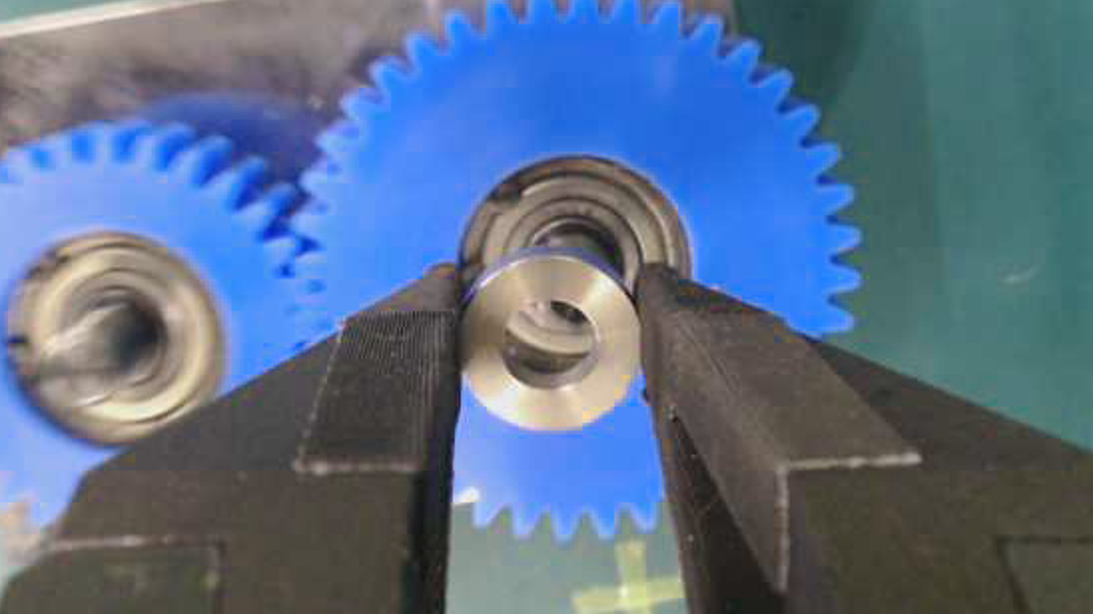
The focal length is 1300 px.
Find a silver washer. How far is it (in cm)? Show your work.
Pixel: (547, 337)
Opposite edges: (552, 252), (552, 431)
Apparent size = 431 - 252 = 179 px
Actual size ≈ 2.3 cm
Depth = focal length × actual size / apparent size = 1300 × 2.3 / 179 = 16.7 cm
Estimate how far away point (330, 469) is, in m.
0.093
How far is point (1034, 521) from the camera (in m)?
0.087
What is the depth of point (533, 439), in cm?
20.0
